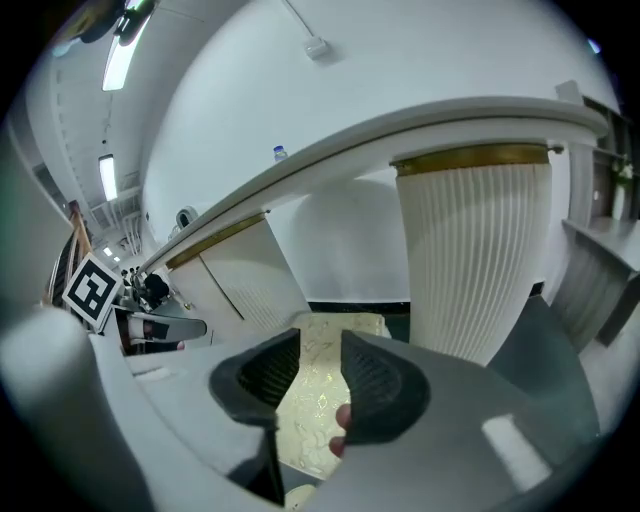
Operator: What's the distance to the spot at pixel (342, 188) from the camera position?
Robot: In camera coordinates, the spot at pixel (342, 188) has a depth of 59.9 centimetres.
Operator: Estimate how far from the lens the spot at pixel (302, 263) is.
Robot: In camera coordinates, the spot at pixel (302, 263) has a depth of 86.9 centimetres.
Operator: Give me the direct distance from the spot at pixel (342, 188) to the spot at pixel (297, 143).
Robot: The actual distance between the spot at pixel (342, 188) and the spot at pixel (297, 143) is close to 28.9 centimetres.
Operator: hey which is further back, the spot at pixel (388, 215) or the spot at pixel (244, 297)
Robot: Of the spot at pixel (388, 215) and the spot at pixel (244, 297), the one farther from the camera is the spot at pixel (388, 215).
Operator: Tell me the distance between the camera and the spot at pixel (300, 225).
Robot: Seen from the camera, the spot at pixel (300, 225) lies at a depth of 75.5 centimetres.
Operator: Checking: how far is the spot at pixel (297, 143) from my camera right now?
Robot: In camera coordinates, the spot at pixel (297, 143) has a depth of 57.4 centimetres.
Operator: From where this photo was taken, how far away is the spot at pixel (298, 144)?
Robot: Measured from the camera, the spot at pixel (298, 144) is 57.4 centimetres away.
